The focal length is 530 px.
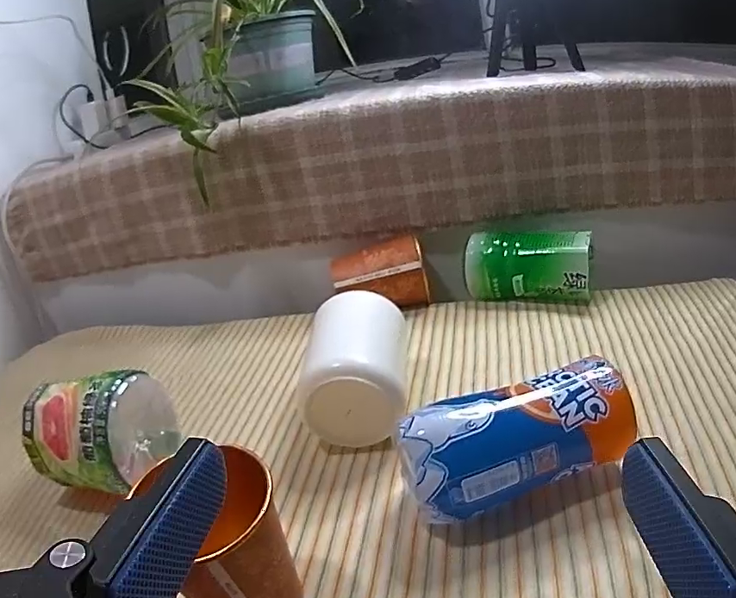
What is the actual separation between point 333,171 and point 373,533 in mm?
342

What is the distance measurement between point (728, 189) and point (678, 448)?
12.13 inches

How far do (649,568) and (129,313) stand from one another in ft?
2.026

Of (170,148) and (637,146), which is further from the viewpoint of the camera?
(170,148)

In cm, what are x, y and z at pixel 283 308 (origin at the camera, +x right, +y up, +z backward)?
(-9.4, -1.1, -58.6)

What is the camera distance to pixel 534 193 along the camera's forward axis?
0.481m

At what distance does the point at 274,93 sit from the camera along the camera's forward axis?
23.55 inches

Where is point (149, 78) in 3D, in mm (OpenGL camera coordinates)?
(-521, 506, -1090)

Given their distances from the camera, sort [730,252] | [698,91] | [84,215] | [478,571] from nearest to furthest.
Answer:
[478,571], [698,91], [730,252], [84,215]

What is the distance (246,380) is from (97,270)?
307mm

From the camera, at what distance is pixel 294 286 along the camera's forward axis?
1.880 ft

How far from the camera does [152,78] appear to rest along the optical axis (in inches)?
43.20

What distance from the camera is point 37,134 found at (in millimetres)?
661

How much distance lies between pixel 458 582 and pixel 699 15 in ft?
4.379

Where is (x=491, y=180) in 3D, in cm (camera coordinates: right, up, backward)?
(11.5, 11.2, -48.2)

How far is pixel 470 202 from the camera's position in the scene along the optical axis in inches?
19.51

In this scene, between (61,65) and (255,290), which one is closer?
(255,290)

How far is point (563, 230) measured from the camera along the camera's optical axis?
1.622 ft

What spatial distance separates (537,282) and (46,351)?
562 mm

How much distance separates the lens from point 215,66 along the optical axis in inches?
17.89

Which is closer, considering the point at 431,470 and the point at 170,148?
the point at 431,470

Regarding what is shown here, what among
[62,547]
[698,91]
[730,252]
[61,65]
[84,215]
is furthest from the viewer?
[61,65]

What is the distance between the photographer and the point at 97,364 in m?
0.512
